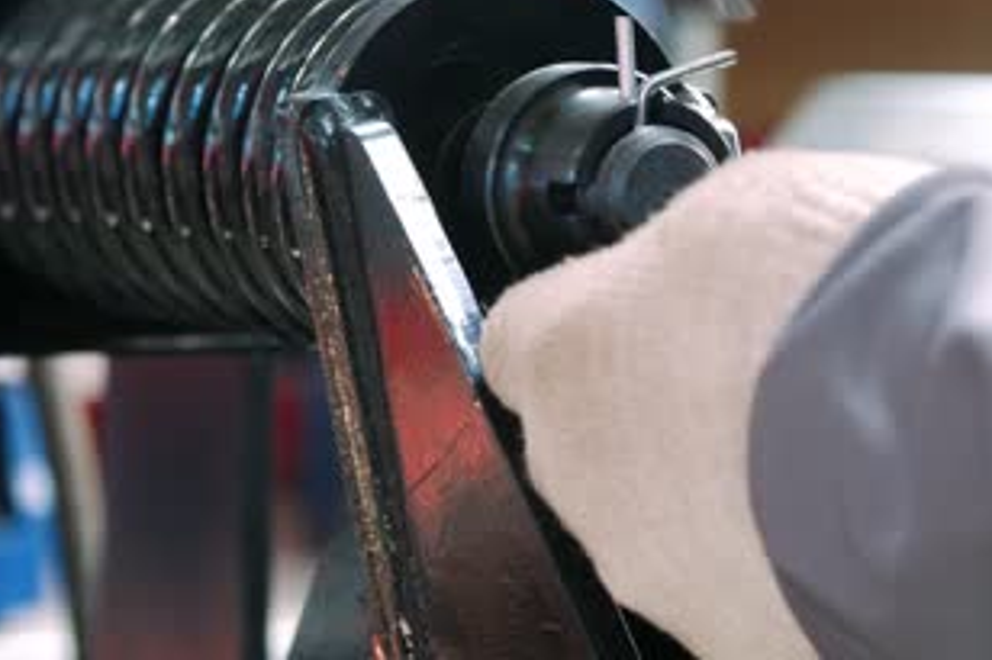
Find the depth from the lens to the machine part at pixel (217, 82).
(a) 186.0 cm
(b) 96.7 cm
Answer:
b
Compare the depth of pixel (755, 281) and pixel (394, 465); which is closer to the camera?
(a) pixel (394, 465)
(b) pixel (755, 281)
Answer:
b
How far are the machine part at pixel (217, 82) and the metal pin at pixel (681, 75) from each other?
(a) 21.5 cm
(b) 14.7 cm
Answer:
b
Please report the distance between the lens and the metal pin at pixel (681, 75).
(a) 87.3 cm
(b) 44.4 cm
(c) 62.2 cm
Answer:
a
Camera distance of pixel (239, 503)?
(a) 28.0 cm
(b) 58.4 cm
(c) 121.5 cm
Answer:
c
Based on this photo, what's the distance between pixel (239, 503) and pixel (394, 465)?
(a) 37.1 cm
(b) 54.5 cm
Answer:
a
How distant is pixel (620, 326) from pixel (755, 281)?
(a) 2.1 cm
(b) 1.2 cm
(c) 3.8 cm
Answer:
c
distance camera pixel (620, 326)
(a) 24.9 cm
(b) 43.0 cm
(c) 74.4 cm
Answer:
c
